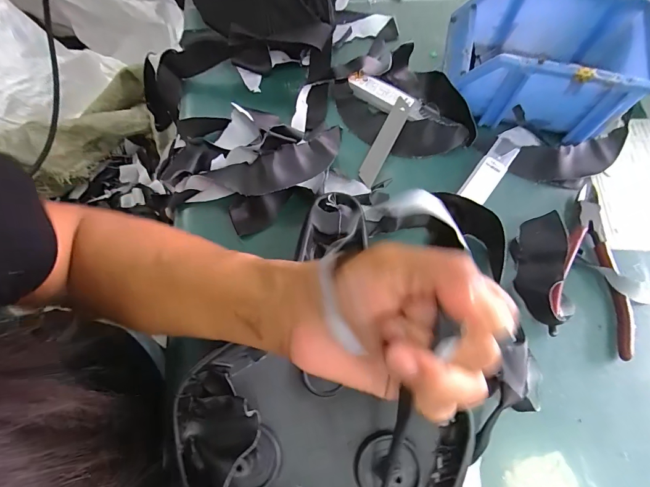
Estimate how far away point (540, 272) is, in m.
0.29
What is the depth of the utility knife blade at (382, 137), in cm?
35.1
